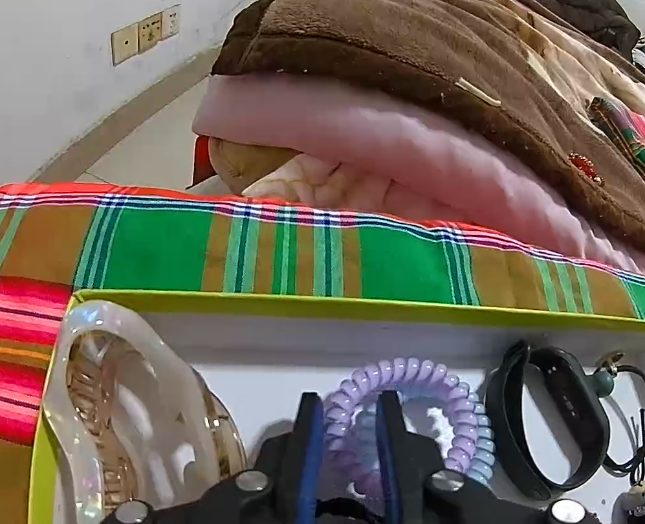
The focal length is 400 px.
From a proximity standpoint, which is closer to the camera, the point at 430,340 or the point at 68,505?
the point at 68,505

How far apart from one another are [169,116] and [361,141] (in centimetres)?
94.3

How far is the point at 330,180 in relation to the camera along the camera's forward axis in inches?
13.06

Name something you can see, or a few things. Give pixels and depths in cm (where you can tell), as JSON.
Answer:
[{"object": "black wristband", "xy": [547, 420], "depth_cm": 14.4}, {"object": "purple coil tie", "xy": [418, 384]}, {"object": "hair clip", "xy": [127, 407], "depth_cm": 11.7}]

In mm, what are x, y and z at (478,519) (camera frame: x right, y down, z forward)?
(29, 47, 58)

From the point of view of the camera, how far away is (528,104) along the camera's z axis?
34.3 cm

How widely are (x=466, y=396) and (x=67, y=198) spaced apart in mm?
199

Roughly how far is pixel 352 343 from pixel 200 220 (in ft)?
0.279

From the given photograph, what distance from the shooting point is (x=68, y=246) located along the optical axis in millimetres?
151

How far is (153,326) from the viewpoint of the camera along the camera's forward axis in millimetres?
124

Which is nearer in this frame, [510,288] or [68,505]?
[68,505]

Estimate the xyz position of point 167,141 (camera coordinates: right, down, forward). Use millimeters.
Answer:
(-415, -328, 978)

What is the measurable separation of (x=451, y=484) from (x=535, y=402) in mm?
102

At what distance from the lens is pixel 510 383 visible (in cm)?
13.5

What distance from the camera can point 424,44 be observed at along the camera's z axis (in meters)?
0.303

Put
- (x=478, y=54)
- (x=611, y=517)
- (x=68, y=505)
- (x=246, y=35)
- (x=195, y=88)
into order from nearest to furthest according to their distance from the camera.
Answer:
(x=68, y=505), (x=611, y=517), (x=246, y=35), (x=478, y=54), (x=195, y=88)

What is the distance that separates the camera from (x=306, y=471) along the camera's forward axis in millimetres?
78

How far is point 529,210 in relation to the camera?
0.297 metres
